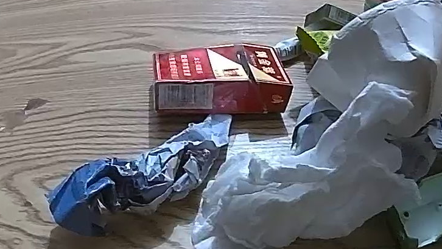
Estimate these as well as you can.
Input: How long is the red carton at (221, 81)?
Output: 8.8cm
Input: Give the depth of the red carton at (221, 81) relative to the camera.
Output: 23.7cm
Input: What distance is the blue crumpled paper ball at (129, 185) from the camera at?
Output: 18.1cm
